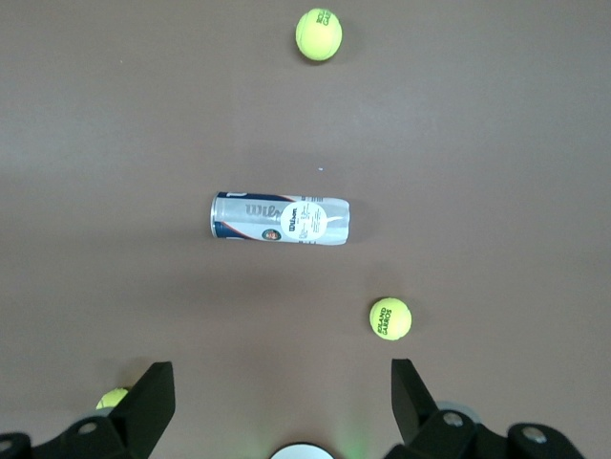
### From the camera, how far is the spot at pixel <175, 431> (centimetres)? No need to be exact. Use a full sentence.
The estimated depth of the spot at pixel <175, 431> from the camera is 71 cm.

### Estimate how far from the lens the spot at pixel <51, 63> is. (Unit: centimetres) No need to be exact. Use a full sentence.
Along the camera's viewing axis, the spot at pixel <51, 63> is 60 cm out.

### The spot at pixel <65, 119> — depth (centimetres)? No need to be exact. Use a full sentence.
The scene depth at the spot at pixel <65, 119> is 61 cm.

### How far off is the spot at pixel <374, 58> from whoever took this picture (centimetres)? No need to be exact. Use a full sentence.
The spot at pixel <374, 58> is at a depth of 58 cm.

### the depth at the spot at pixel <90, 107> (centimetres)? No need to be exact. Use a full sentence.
Relative to the camera, the spot at pixel <90, 107> sits at a depth of 61 cm.

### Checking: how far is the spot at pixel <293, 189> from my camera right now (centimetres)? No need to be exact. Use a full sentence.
In this image, the depth of the spot at pixel <293, 189> is roughly 62 cm.

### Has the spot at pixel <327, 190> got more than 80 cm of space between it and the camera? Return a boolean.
false

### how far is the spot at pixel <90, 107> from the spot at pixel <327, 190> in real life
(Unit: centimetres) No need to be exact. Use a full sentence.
Measured in 3D, the distance from the spot at pixel <327, 190> to the spot at pixel <90, 107> is 42 cm.

